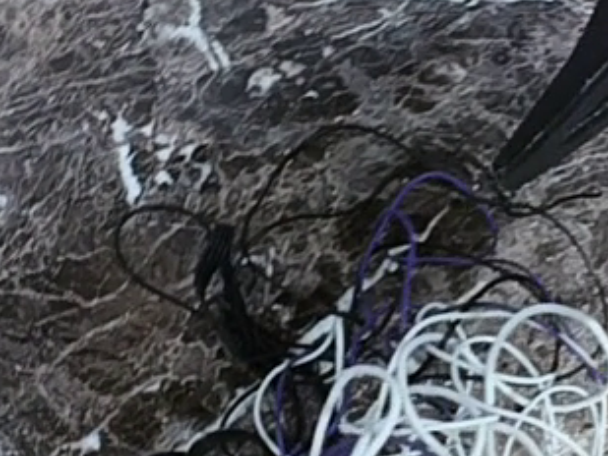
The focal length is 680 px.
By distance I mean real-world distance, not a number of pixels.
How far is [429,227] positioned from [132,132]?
132mm

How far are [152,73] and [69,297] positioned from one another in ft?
0.343

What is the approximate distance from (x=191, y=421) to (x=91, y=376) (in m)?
0.041

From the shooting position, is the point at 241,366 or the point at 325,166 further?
the point at 325,166

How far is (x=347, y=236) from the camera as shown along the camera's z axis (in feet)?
0.909

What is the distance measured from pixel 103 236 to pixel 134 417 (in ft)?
0.235

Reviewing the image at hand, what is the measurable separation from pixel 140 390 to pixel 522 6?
0.268 meters

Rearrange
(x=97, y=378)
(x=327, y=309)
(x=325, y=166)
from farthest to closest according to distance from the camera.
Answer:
(x=325, y=166), (x=327, y=309), (x=97, y=378)

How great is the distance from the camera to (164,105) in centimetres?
28.6

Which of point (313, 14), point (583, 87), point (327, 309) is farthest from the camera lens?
point (313, 14)

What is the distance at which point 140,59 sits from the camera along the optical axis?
291 millimetres

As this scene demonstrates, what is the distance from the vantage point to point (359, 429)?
9.70 inches

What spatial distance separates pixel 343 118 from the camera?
0.295 metres

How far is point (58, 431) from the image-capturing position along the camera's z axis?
0.235 meters

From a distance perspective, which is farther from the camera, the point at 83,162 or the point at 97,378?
the point at 83,162

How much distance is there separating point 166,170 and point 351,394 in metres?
0.117

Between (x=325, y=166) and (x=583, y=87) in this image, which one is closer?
(x=583, y=87)

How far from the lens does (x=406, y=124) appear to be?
29.9 centimetres

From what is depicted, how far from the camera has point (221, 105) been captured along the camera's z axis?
289mm

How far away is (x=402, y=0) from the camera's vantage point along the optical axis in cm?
32.4

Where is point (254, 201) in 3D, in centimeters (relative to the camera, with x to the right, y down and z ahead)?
(-2.0, -1.1, 27.6)

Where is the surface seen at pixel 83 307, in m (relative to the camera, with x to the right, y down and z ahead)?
(-0.085, 0.031, 0.252)

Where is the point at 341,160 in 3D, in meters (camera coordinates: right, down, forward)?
(0.016, -0.029, 0.288)
